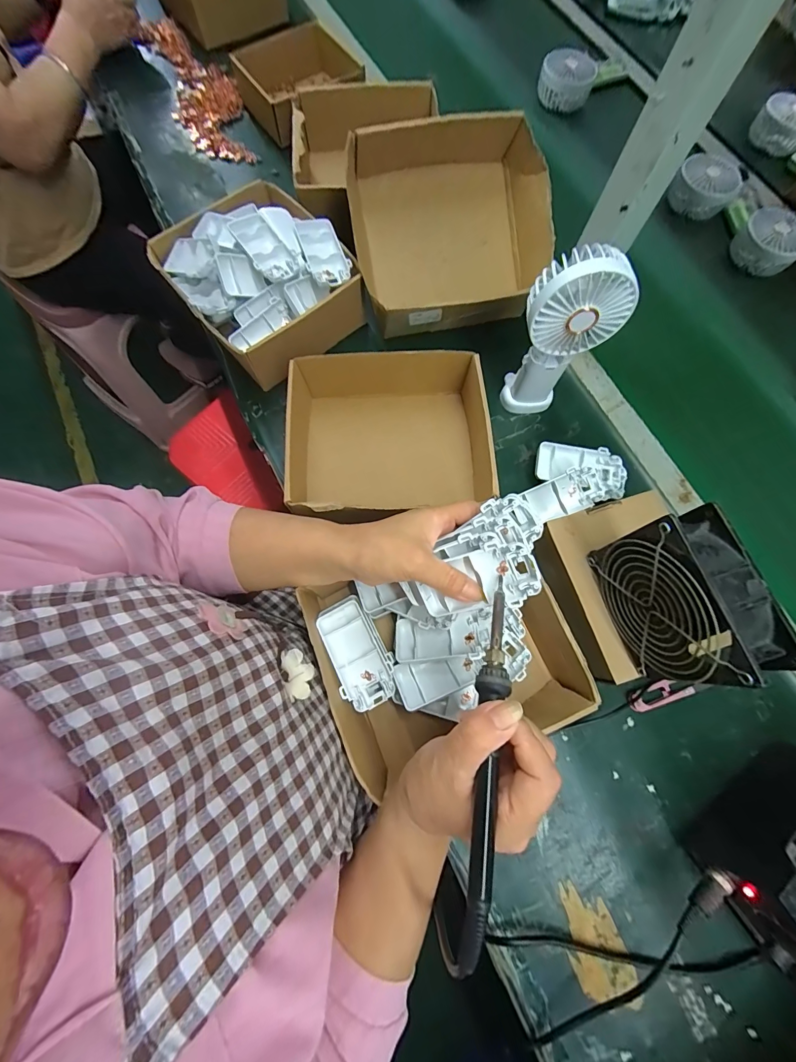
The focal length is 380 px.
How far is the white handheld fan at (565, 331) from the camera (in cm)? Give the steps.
Edge pixels: (628, 258), (499, 397)
Physical size ~ 19.7 cm
Apparent size = sqrt((628 - 499)**2 + (397 - 258)**2) = 190 px
Depth = focal length * physical size / apparent size = 380 * 19.7 / 190 = 39.4 cm
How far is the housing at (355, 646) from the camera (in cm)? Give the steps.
Edge pixels: (330, 606), (382, 704)
Physical size ~ 10.4 cm
Apparent size = sqrt((382 - 330)**2 + (704 - 606)**2) = 111 px
Depth = focal length * physical size / apparent size = 380 * 10.4 / 111 = 35.6 cm
